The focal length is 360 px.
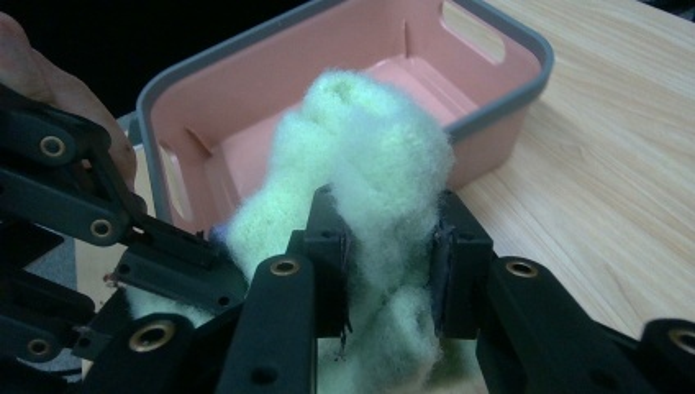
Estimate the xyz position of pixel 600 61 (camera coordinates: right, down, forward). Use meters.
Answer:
(0.235, -0.125, 0.327)

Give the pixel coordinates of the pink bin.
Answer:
(499, 91)

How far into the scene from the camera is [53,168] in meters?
0.088

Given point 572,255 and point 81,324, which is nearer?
point 81,324

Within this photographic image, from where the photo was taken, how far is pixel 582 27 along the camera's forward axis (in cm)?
35.6

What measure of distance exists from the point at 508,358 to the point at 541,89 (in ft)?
0.662

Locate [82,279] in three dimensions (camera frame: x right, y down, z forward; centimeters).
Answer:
(-22.7, 7.2, 30.4)

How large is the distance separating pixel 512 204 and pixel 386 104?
8.50 inches

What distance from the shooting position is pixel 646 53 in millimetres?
322

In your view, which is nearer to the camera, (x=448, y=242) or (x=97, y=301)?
(x=448, y=242)

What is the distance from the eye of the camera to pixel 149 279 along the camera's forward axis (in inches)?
3.76

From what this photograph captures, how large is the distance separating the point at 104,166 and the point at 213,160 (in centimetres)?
26.5

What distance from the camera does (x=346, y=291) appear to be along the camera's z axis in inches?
3.07

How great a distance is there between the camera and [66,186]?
0.090 metres

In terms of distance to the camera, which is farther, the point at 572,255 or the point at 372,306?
the point at 572,255

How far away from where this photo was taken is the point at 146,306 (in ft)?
0.362

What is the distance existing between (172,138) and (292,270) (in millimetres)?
278

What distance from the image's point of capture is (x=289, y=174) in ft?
0.303
